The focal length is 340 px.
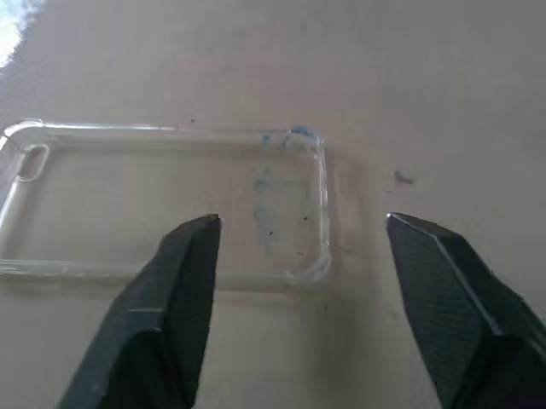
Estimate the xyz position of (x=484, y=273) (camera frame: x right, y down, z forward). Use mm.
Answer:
(42, 13, 67)

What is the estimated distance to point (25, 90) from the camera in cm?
15.3

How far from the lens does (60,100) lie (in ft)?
0.49

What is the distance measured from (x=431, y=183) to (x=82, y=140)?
0.14m

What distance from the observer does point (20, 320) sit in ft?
0.34

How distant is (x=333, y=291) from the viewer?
11.0 centimetres

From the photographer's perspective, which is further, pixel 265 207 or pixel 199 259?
pixel 265 207

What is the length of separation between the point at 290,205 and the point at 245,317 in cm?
4.3

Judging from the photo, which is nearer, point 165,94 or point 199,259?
point 199,259

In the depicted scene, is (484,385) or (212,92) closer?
(484,385)

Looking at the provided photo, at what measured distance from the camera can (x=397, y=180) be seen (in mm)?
131

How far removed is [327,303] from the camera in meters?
0.11

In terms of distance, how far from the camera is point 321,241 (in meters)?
0.12

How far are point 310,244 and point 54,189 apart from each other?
100 mm

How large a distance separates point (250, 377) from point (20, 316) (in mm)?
76

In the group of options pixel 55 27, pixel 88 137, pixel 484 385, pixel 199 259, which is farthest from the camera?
pixel 55 27

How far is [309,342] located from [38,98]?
155 millimetres

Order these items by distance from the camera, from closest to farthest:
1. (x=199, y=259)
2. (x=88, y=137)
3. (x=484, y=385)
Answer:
(x=484, y=385), (x=199, y=259), (x=88, y=137)

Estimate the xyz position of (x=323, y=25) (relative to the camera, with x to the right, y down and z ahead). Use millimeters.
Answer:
(26, -96, 177)

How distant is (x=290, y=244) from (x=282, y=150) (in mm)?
41

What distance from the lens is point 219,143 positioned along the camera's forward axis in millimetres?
138

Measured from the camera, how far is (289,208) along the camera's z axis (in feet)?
0.41

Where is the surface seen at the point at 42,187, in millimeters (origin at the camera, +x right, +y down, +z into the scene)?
(-90, -7, 129)
